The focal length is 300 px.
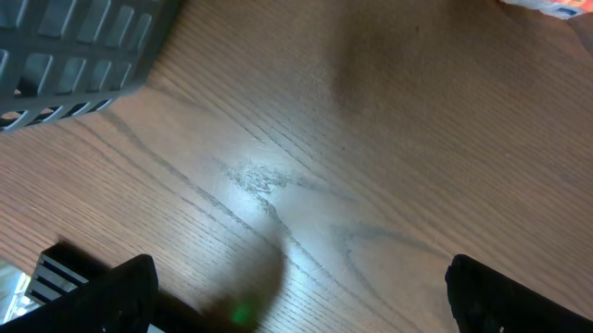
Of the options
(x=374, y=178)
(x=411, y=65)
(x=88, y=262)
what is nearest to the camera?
(x=411, y=65)

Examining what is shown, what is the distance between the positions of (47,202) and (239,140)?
212mm

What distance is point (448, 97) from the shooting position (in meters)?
0.236

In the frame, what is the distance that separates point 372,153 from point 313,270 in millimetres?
122

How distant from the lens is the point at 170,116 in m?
0.265

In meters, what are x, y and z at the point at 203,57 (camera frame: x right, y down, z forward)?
(-0.080, -0.092, 0.251)

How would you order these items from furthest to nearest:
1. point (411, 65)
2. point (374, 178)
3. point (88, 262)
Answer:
point (88, 262)
point (374, 178)
point (411, 65)

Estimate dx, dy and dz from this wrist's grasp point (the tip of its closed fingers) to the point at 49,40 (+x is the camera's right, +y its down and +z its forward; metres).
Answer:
(-0.116, -0.093, 0.044)

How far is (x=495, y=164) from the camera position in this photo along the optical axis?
24.3cm

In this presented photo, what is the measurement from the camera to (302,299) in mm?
290

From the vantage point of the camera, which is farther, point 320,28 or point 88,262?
point 88,262

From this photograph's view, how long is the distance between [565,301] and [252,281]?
28.1cm

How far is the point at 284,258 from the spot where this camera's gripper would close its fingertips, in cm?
19.5

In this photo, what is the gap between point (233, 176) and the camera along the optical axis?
0.886ft

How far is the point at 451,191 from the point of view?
0.252 meters

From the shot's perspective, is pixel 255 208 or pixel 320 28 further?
pixel 255 208

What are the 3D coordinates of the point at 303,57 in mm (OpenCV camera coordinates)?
(4, -88, 242)

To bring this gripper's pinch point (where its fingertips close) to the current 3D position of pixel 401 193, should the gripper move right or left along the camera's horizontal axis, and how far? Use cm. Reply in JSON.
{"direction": "right", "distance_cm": 8.9}

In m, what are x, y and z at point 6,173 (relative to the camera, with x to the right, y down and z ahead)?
(-0.292, 0.006, 0.297)

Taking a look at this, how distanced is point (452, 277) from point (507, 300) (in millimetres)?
25

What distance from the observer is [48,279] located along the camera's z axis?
29.7 centimetres

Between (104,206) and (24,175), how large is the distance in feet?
0.285

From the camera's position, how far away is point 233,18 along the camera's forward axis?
0.241 m

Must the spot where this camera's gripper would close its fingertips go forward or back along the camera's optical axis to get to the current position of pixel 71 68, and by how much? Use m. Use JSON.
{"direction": "forward", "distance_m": 0.068}

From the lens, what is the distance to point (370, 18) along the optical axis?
23.0cm

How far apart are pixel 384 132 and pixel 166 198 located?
206 millimetres
